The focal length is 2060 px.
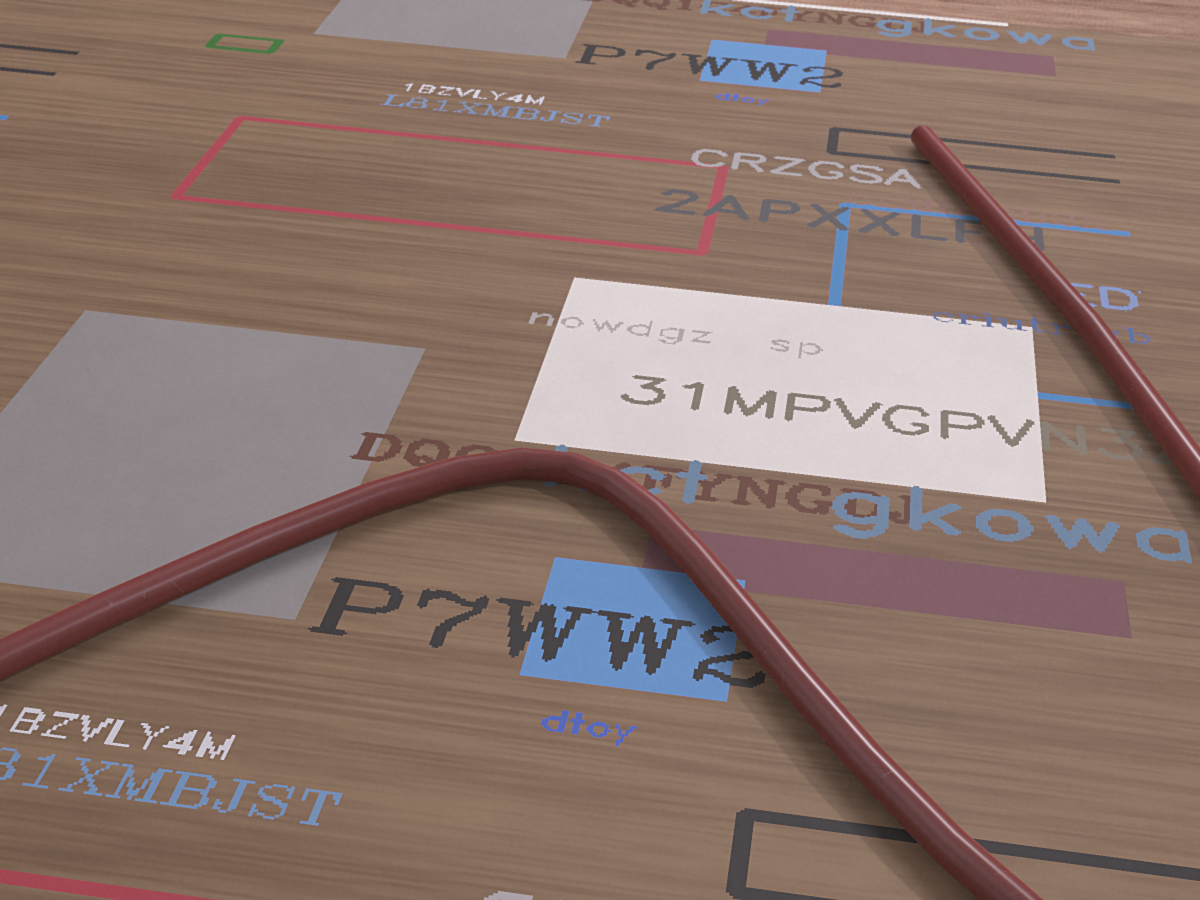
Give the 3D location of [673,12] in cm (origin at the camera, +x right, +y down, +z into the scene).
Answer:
(2.5, -14.7, 69.1)

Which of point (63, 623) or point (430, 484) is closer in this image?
point (63, 623)

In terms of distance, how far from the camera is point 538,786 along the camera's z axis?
34.1 centimetres

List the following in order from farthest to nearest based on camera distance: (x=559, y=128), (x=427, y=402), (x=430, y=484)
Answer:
(x=559, y=128)
(x=427, y=402)
(x=430, y=484)

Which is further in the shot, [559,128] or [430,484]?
[559,128]

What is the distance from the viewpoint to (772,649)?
367mm

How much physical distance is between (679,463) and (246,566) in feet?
0.32

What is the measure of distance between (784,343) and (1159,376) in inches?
3.44

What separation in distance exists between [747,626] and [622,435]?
0.08 metres

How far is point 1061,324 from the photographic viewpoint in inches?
19.70

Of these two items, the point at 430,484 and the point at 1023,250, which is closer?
the point at 430,484

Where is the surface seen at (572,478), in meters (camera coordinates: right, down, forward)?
(-0.006, 0.006, 0.420)

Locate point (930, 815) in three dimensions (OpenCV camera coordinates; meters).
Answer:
(0.053, 0.059, 0.330)

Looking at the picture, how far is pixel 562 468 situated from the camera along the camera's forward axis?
0.42 m

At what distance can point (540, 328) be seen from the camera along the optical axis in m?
0.48

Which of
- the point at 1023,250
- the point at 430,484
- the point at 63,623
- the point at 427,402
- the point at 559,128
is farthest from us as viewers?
the point at 559,128

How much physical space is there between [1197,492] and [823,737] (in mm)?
122

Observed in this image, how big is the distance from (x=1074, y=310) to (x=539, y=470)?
0.496ft

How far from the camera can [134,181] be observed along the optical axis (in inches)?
21.54

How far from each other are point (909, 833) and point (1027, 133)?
327 mm

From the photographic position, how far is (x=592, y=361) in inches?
18.57

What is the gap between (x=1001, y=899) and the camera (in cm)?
31.5

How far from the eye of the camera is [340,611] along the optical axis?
0.38m
